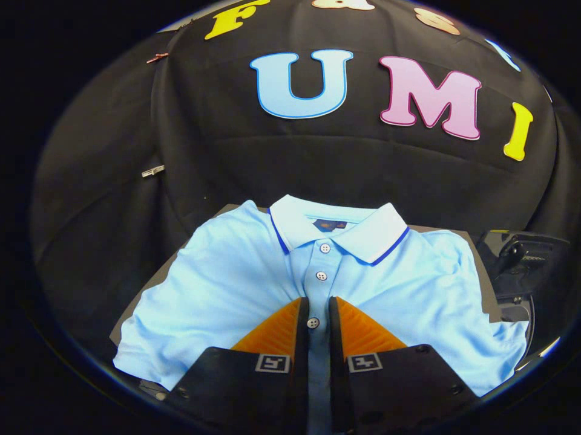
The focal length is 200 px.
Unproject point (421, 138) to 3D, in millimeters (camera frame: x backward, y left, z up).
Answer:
(-510, -426, 316)

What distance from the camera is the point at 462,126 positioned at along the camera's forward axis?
421 millimetres

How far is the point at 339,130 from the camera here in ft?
1.90

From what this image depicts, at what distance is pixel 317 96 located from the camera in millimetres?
522

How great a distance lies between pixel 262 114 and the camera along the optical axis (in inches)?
23.57

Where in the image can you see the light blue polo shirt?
[218, 284]

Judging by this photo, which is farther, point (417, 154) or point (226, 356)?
point (417, 154)

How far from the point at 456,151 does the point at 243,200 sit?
0.88 m

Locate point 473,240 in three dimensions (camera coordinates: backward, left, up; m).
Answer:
(-0.633, -0.855, -0.114)

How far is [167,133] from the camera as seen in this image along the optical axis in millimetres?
685

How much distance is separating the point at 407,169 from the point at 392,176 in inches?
2.55

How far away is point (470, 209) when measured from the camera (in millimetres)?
570

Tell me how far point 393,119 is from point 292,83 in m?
0.36

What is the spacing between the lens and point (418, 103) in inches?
17.35

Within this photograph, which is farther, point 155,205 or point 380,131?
point 155,205

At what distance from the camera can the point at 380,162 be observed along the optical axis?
60.4cm

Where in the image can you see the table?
(157, 277)

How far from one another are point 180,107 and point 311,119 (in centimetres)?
57.6

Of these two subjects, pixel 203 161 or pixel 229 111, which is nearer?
pixel 229 111
